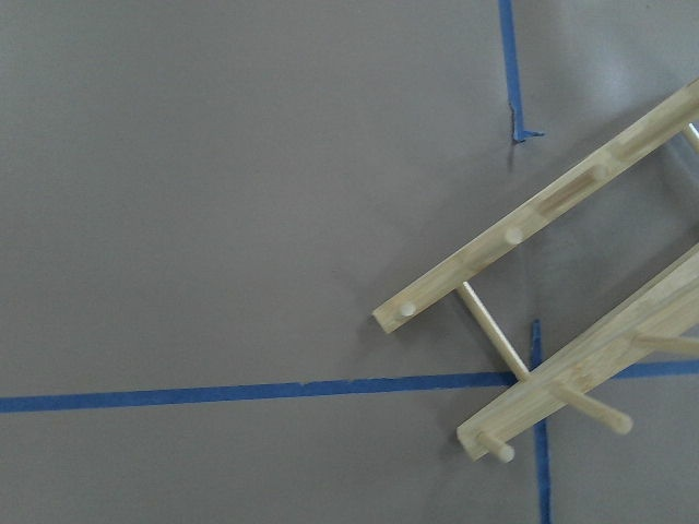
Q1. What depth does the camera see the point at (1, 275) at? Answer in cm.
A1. About 35.0 cm.

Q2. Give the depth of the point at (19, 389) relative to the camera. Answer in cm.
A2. Its depth is about 34.0 cm.

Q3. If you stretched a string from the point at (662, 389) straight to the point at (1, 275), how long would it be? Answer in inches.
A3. The distance is about 18.6 in.

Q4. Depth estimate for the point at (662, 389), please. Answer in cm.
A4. 36.5 cm, roughly.

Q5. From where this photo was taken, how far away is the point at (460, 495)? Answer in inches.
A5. The depth is 13.7 in.

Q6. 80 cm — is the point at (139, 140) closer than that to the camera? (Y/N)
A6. Y

